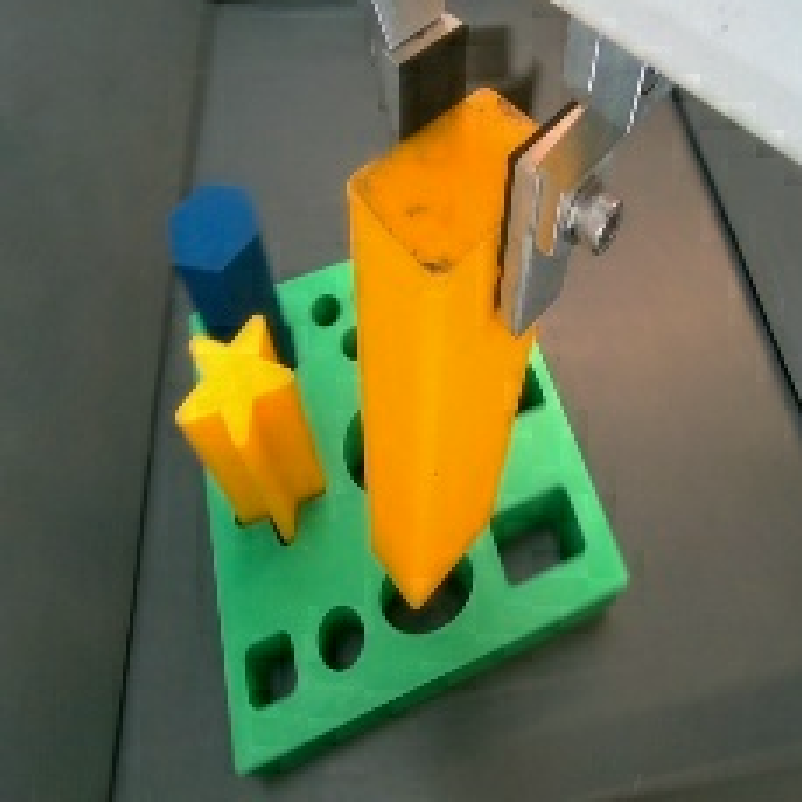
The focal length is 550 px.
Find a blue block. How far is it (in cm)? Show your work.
Position in the image: (211, 232)
Edge pixels: (192, 291), (269, 269)
Size in pixels = √((269 − 192)² + (291 − 269)²) = 80 px
Physical size ≈ 4.2 cm
Distance from the camera = focal length × physical size ÷ size in pixels = 550 × 4.2 ÷ 80 = 28.9 cm
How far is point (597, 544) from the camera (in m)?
0.33
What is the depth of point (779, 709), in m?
0.34
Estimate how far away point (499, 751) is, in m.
0.33
